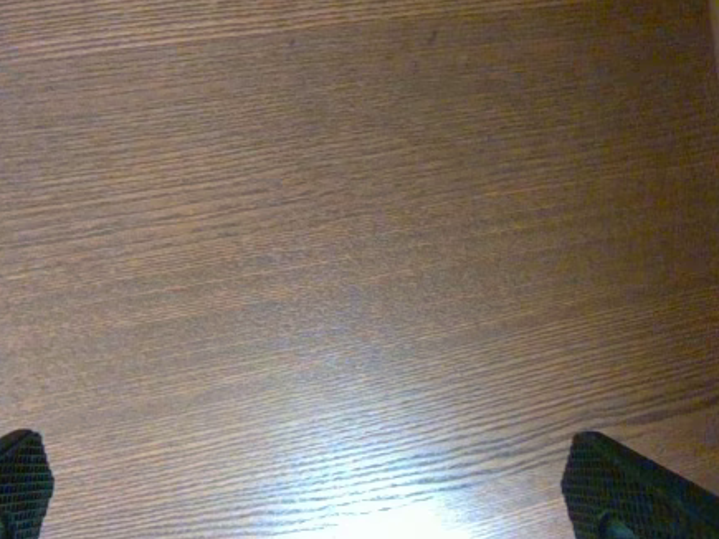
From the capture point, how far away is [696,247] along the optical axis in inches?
14.42

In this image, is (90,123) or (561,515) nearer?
(90,123)

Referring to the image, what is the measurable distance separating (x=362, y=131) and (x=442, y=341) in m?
0.128

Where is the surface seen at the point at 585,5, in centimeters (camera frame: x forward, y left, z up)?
(33.7, -13.6, 16.0)

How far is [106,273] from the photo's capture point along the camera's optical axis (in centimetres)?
26.1

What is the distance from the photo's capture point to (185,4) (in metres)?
0.268

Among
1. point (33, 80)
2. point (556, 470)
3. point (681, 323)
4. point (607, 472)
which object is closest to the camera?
point (607, 472)

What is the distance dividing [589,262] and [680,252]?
0.067 metres

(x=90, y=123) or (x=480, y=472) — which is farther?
(x=480, y=472)

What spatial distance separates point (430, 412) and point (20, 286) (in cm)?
23.1

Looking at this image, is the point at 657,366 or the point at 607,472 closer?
the point at 607,472

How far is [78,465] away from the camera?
26.1 centimetres

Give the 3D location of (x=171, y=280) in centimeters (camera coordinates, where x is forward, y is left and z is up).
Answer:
(27.1, 9.8, -0.6)

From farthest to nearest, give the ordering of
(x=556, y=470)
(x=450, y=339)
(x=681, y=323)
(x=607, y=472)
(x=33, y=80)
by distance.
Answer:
1. (x=681, y=323)
2. (x=556, y=470)
3. (x=450, y=339)
4. (x=33, y=80)
5. (x=607, y=472)

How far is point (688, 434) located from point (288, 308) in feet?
0.909

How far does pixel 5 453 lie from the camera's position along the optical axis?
7.8cm

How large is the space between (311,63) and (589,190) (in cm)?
18.5

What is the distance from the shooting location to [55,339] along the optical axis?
255 mm

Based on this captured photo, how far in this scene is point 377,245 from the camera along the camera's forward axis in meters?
0.303

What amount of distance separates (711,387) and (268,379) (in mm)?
292

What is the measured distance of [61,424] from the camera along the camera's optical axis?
0.845 ft

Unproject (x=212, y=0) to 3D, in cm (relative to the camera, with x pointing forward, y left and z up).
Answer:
(27.2, 7.7, 14.1)

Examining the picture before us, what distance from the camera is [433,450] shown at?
1.042 feet
